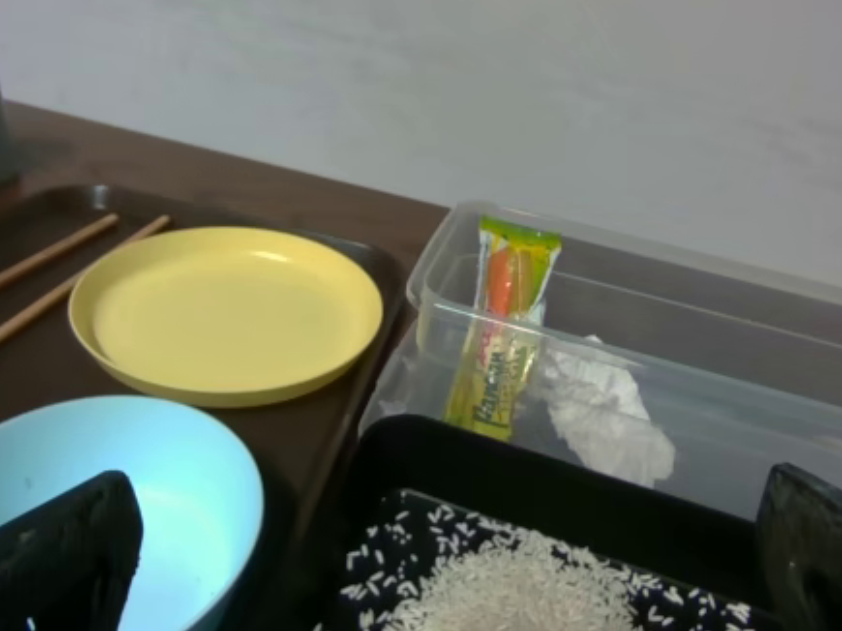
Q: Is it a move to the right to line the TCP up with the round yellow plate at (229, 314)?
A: no
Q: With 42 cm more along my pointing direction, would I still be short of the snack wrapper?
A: no
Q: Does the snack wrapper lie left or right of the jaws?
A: right
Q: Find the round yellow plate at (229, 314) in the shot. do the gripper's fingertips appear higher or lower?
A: lower
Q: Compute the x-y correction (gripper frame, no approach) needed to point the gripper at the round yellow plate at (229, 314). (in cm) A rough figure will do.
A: left: 13 and down: 11
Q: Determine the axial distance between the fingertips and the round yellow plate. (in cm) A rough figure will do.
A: 29
